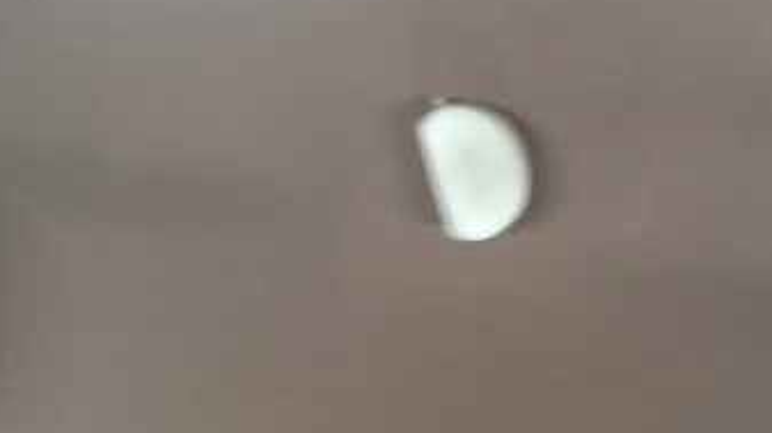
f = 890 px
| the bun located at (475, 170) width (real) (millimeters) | 50 |
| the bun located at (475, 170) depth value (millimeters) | 403 |
